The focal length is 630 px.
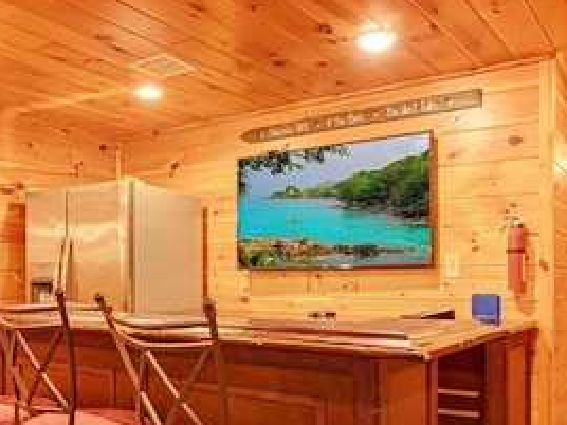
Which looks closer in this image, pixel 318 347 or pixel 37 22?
pixel 318 347

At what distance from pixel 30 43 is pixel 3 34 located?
144 millimetres

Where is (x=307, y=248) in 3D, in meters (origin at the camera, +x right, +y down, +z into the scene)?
(0.14, 0.24, 3.99)

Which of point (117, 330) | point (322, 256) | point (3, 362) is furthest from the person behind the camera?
point (322, 256)

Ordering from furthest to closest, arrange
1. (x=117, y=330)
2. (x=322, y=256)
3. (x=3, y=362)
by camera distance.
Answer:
(x=322, y=256)
(x=3, y=362)
(x=117, y=330)

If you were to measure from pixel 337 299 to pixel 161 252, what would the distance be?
1.13 meters

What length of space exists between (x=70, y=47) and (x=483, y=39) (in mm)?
1943

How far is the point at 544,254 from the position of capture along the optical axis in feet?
10.9

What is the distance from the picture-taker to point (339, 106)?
4002mm

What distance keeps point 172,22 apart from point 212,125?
1.71 m

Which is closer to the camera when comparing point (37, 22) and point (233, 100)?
point (37, 22)

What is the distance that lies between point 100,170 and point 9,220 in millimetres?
919

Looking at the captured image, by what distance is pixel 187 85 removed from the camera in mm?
3706

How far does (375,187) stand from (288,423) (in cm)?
217

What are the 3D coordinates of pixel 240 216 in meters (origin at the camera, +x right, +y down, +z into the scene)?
(-0.31, 0.04, 4.29)

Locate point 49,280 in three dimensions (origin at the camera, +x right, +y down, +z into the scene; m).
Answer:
(-1.49, 0.43, 3.87)

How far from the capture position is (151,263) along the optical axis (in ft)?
12.6

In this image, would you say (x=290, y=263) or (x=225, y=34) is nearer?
(x=225, y=34)

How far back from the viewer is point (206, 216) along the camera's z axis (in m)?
4.46

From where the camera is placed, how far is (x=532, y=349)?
329 cm

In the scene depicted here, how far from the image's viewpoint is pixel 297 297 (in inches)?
159

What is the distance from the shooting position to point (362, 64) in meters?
3.43

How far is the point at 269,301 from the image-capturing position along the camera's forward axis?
413cm
